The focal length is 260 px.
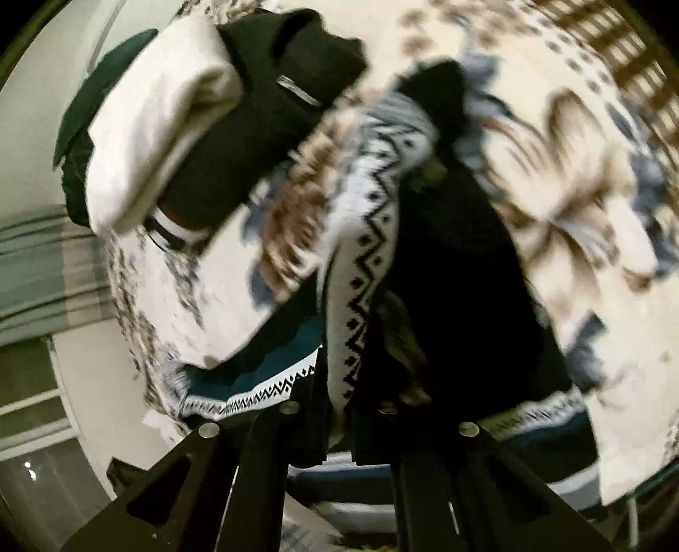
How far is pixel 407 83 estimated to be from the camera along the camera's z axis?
0.473 feet

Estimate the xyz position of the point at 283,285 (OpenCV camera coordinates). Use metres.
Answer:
(-0.051, -0.002, 0.254)

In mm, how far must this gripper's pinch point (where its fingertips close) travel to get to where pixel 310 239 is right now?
124

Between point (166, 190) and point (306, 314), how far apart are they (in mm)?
201

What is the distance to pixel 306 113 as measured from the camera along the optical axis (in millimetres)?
182

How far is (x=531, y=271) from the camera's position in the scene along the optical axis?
13.4 cm

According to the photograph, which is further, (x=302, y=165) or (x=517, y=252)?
(x=302, y=165)

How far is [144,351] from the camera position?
0.738m

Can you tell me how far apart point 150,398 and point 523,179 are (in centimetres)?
121.7

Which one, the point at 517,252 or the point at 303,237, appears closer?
the point at 517,252

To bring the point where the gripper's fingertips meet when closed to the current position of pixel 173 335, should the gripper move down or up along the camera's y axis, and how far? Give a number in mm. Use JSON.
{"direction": "down", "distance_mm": 69}

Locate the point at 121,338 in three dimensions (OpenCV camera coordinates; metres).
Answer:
(-1.264, 0.300, 1.150)

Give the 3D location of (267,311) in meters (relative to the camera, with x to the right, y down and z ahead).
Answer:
(-0.073, 0.025, 0.276)

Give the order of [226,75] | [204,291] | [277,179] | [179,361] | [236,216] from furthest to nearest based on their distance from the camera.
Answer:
[179,361]
[204,291]
[236,216]
[277,179]
[226,75]

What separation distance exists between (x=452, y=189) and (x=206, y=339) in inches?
15.93

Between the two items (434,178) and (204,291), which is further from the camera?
(204,291)

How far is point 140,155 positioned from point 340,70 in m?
0.194

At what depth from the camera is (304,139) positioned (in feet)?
0.675

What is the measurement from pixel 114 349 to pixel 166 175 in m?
1.499

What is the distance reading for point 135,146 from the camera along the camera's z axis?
0.164 m

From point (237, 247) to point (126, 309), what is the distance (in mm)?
893

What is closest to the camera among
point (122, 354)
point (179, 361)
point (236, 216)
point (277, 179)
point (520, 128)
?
point (520, 128)

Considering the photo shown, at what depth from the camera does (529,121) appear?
108 mm

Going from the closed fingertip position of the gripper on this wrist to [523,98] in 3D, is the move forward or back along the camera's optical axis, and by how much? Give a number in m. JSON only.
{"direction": "back", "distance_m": 0.025}

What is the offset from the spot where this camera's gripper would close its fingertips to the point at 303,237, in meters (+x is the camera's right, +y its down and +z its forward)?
(-0.030, -0.080, 0.097)

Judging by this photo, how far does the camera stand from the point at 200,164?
210 mm

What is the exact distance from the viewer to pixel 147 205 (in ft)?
0.767
